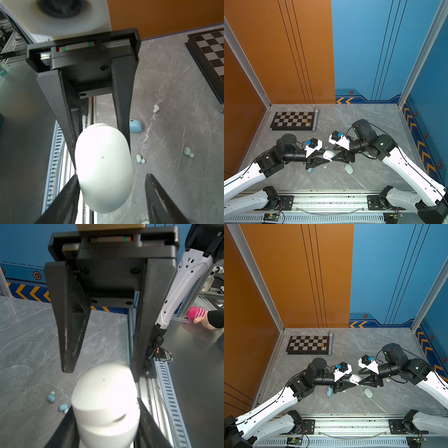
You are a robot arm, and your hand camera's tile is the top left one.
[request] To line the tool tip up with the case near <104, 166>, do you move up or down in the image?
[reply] up
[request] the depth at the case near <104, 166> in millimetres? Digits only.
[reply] 78
